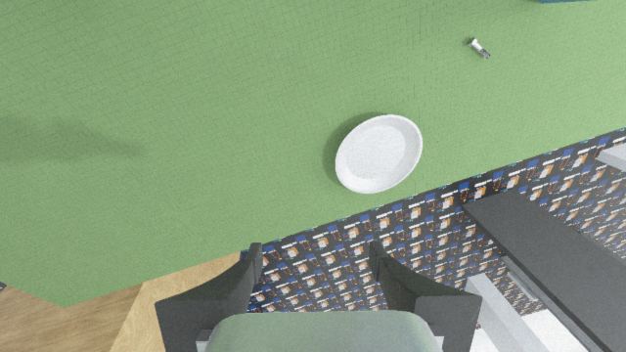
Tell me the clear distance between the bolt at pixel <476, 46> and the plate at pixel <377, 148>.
11 cm

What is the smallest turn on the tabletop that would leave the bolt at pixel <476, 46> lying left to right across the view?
28°

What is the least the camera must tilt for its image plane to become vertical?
54°

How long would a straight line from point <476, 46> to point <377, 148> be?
18 cm

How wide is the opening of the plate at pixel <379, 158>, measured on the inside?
14 cm

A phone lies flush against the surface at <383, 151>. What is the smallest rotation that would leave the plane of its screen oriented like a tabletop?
0°

